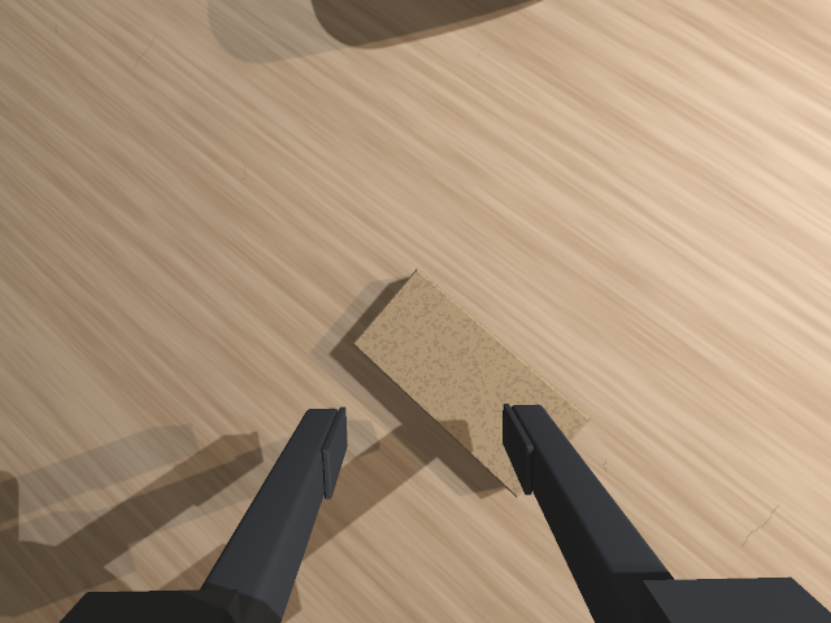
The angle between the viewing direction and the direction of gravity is 11 degrees.
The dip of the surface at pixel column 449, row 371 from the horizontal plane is 0 degrees.
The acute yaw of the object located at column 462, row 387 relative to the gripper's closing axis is 42 degrees.
